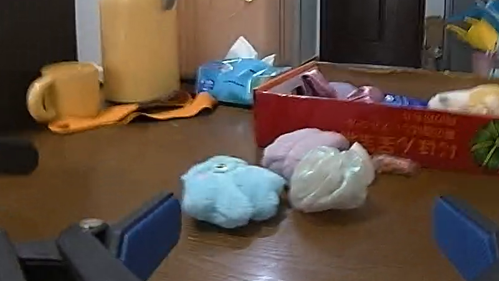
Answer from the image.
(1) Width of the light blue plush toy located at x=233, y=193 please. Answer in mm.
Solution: 89 mm.
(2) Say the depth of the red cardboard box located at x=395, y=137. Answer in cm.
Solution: 50.2 cm.
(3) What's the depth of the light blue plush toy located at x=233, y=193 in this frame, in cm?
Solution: 37.5 cm.
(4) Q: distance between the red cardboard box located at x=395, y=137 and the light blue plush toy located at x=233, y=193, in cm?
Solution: 20.5 cm.
